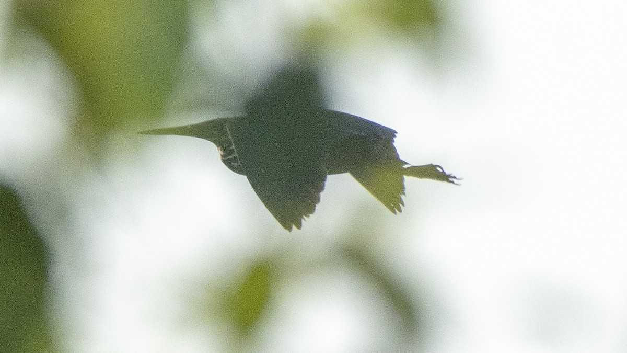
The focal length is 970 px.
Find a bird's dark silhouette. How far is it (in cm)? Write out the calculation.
Location: (306, 149)
Edges: (143, 132), (454, 182)
Span in pixels = sqrt((454 - 143)**2 + (182 - 132)**2) = 315 px
True span ~ 48.0 cm
Distance from the camera = focal length * true span / span in pixels = 970 * 48.0 / 315 = 147.8 cm
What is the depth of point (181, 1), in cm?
126.4
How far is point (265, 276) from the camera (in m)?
1.816
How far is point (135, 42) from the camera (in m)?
1.248
